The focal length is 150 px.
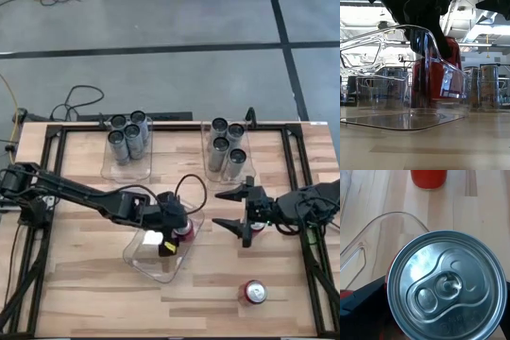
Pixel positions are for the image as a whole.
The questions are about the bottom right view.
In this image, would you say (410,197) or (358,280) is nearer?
(358,280)

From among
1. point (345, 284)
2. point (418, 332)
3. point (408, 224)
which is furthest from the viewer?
point (408, 224)

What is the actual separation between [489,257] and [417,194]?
234 mm

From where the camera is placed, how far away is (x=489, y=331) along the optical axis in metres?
0.074

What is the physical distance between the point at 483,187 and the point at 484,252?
0.812ft

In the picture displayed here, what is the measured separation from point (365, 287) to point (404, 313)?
26 mm

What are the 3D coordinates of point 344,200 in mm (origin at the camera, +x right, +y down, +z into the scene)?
(-148, -100, 281)

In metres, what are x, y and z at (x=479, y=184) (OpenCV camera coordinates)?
(0.103, -0.133, 0.286)

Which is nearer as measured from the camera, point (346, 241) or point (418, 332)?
point (418, 332)

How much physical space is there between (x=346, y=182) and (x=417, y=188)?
0.140 metres

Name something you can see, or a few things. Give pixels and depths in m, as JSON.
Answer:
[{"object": "red can", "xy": [445, 290], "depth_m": 0.080}]

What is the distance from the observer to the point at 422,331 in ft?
0.246

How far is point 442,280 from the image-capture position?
8.2 centimetres

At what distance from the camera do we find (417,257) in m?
0.084

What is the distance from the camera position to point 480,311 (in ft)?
0.255

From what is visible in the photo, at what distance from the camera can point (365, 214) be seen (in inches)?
10.64

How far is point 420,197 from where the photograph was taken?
0.920 ft

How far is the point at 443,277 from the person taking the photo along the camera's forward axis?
0.082 m
